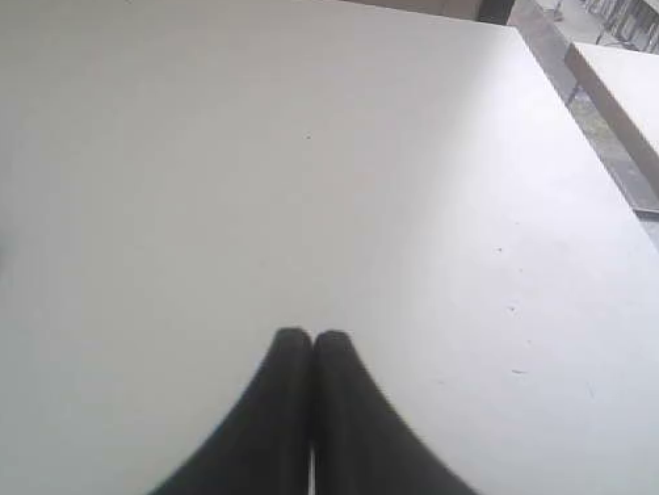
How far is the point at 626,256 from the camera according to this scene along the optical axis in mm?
421

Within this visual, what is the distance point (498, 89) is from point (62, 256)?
0.404 m

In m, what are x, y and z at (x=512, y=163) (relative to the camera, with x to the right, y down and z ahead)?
(0.136, -0.063, 0.484)

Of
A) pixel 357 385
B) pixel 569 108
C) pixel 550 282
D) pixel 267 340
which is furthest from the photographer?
pixel 569 108

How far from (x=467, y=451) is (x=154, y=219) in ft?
0.665

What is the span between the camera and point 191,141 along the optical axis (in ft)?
1.400

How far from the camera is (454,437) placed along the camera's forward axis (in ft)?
0.969

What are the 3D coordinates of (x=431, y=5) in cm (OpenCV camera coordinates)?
(15.0, -35.7, 94.5)

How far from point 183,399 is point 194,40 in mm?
355

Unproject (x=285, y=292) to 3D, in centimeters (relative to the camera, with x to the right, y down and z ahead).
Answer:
(-2.3, 2.3, 34.0)

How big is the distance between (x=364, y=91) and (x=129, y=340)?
308 mm

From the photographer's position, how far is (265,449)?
0.257 ft

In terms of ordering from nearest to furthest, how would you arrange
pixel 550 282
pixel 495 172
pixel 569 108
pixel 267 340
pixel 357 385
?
1. pixel 357 385
2. pixel 267 340
3. pixel 550 282
4. pixel 495 172
5. pixel 569 108

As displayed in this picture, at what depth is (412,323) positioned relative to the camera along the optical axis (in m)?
0.342

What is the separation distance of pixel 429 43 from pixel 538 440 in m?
0.429

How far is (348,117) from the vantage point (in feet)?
1.606

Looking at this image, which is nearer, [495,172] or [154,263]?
[154,263]

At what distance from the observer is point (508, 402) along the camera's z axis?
0.316 metres

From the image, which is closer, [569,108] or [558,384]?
[558,384]

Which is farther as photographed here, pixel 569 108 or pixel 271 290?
pixel 569 108

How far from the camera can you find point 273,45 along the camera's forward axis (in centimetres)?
55.8

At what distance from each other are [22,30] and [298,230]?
29.6 cm

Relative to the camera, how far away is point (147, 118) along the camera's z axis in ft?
1.433
